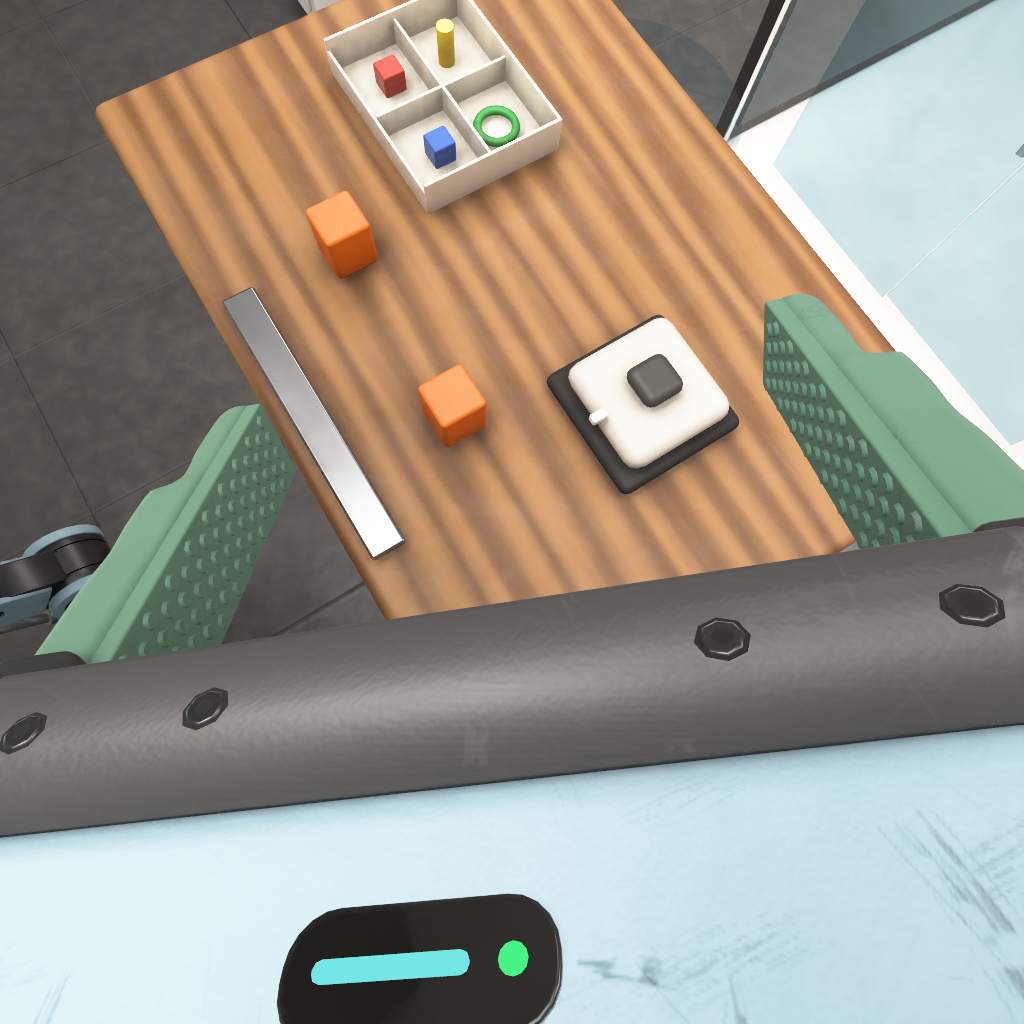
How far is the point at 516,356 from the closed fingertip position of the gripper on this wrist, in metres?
0.430

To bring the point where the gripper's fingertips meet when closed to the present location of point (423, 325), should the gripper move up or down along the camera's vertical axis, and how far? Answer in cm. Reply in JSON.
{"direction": "up", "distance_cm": 13.3}

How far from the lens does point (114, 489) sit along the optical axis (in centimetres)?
133.5

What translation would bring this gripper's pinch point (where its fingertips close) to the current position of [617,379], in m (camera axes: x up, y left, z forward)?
(0.077, -0.083, 0.372)

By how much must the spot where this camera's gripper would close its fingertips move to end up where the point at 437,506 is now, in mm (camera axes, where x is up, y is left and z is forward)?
(-22, 59, 382)

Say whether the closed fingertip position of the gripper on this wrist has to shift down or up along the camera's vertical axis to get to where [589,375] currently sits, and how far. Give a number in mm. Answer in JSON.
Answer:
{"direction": "up", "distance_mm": 80}

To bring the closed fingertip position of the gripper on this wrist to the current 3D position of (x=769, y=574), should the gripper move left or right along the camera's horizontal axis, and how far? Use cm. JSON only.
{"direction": "right", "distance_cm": 2.5}

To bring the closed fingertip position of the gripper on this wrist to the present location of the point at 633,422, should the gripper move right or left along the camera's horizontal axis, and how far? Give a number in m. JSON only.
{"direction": "right", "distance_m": 0.094}

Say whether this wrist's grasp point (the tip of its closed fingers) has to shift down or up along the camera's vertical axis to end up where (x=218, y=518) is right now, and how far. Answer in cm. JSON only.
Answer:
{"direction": "down", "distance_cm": 2.8}

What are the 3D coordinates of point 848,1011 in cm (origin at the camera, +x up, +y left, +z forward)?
(-2.8, -1.9, 3.7)

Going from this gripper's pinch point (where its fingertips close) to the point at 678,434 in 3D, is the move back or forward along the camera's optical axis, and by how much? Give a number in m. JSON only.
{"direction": "forward", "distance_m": 0.365}

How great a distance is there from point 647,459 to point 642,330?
108 millimetres

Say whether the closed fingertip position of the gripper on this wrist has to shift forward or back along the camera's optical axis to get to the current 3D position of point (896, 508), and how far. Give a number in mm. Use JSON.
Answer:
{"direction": "back", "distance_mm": 61}

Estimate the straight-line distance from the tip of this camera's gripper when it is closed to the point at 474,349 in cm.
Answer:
43.2

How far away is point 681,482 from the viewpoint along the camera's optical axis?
0.546m

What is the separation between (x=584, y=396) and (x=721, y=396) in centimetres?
10.8

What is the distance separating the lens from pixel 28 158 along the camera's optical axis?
1511mm

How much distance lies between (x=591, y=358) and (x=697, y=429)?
100 millimetres

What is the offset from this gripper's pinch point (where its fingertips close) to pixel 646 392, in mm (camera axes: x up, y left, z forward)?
(64, -103, 354)

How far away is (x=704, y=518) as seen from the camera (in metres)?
0.539
